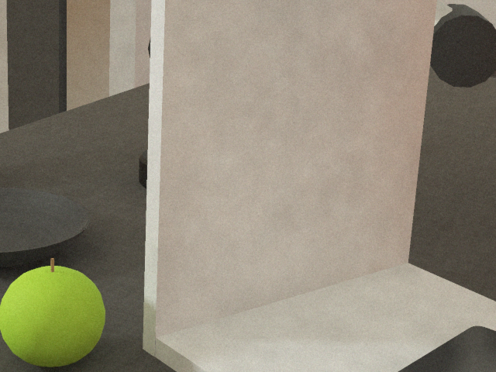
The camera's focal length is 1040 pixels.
Prompt: Tell me the distance from the viewpoint to the point at (x=407, y=242).
(A) 96.2 centimeters
(B) 185.5 centimeters
Response: (A)

Prompt: the point at (x=147, y=31) vs the point at (x=307, y=76), which is further away
(A) the point at (x=307, y=76)
(B) the point at (x=147, y=31)
Response: (B)

Prompt: Tell me the distance from the viewpoint to the point at (x=145, y=116).
(A) 301.5 centimeters
(B) 149.7 centimeters
(C) 1223.7 centimeters
(D) 607.5 centimeters
Response: (B)

Prompt: Say which is nearer to the lens: the point at (x=487, y=8) or the point at (x=241, y=273).
(A) the point at (x=241, y=273)
(B) the point at (x=487, y=8)
Response: (A)

Prompt: Is the point at (x=445, y=287) nearer than 40 centimeters to the camera or not?
(A) Yes
(B) No
Response: (B)

Prompt: Between the point at (x=241, y=273) and the point at (x=147, y=31), what's the distance?
(A) 124.5 centimeters
(B) 238.9 centimeters
Response: (B)

Prompt: So how far is the point at (x=145, y=116) from the point at (x=445, y=287)?
(A) 32.5 centimeters
(B) 68.8 centimeters
Response: (B)

